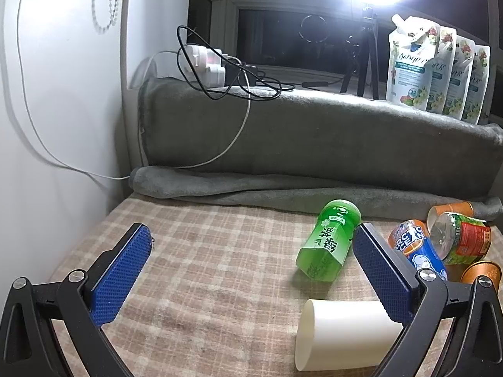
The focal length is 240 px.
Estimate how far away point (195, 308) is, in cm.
22.2
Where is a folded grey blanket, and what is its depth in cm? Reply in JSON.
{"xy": [315, 146], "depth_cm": 40.6}
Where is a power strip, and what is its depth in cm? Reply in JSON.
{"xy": [207, 66], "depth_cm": 39.6}
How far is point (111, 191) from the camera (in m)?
0.43
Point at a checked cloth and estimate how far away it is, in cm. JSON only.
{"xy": [199, 278], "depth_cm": 26.5}
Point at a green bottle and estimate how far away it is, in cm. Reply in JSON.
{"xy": [329, 241], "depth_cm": 26.2}
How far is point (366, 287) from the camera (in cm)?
25.7
